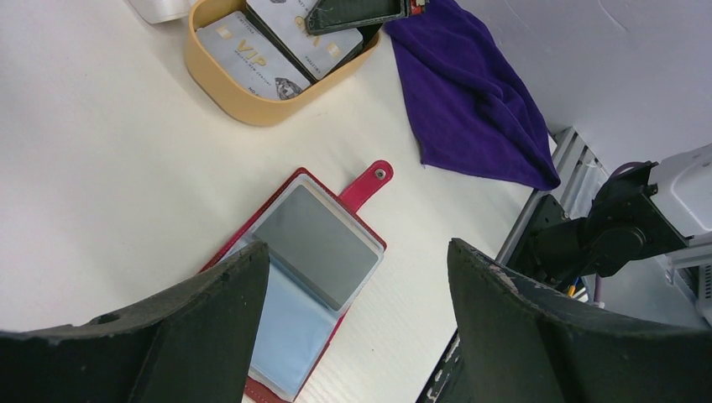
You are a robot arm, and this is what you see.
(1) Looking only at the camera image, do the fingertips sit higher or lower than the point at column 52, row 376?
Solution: higher
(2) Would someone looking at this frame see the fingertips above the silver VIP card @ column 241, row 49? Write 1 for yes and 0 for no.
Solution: 0
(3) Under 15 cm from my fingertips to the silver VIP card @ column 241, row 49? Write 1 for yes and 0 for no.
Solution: 0
